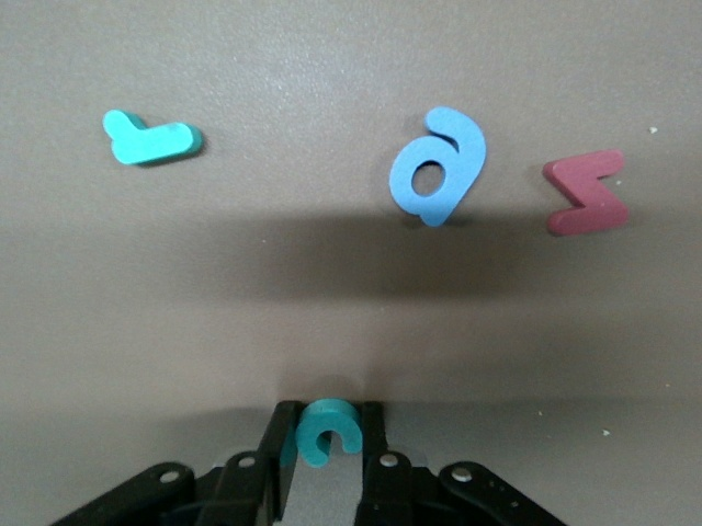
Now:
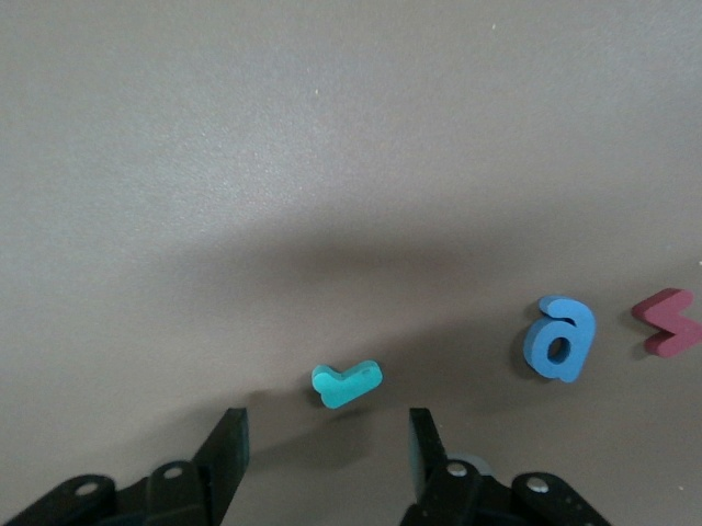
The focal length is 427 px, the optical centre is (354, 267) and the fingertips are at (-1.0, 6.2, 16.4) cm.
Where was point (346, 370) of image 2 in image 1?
[154, 124]
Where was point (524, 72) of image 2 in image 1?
out of view
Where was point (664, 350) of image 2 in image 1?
[565, 223]
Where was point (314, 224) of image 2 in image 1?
out of view
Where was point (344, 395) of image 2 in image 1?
[144, 148]
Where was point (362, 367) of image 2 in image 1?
[170, 123]
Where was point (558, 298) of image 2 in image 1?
[446, 109]
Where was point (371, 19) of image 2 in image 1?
out of view
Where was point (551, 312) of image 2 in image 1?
[430, 124]
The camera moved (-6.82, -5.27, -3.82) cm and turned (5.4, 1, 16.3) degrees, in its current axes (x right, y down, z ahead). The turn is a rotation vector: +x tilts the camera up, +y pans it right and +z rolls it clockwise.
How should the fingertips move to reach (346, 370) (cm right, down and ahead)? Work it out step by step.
Match in image 1: (154, 124)
Lens distortion: small
With the camera's turn undone = (154, 124) rotated by (-5.4, -1, -16.3) degrees = (123, 227)
Shift in x = 123 - 346 = -223 px
Pixels from centre = 123 - 354 = -231 px
Depth = (focal length · move right - pixels from centre · move ahead) / shift = (427 · (-6.82) - (-231) · (-3.82)) / (-223) = (-2912.14 - 882.42) / (-223) = -3794.56 / (-223) = 17.0 cm
Right of the camera = (x - centre x) · depth / focal length = (346 - 354) · 17.0 / 427 = -0.3 cm
Down from the camera = (y - centre y) · depth / focal length = (370 - 267) · 17.0 / 427 = 4.1 cm
Offset = (right, down, depth) - fingertips = (-0.3, 4.1, 17.0) - (-1.0, 6.2, 16.4) = (0.7, -2.1, 0.6) cm
Between the fingers? no
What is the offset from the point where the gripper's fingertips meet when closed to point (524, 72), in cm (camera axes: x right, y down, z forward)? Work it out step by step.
Match in image 1: out of view, so can't triangulate
Depth by eye ≈ 16.0 cm
Right of the camera ≈ 6.5 cm
Down from the camera ≈ -7.4 cm
Offset = (right, down, depth) - fingertips = (6.5, -7.4, 16.0) - (-1.0, 6.2, 16.4) = (7.5, -13.6, -0.4) cm
Between the fingers? no
